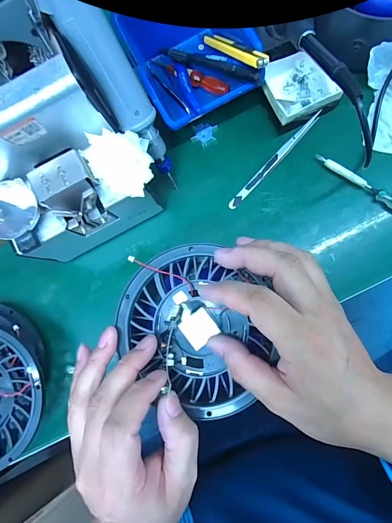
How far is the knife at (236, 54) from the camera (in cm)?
30.4
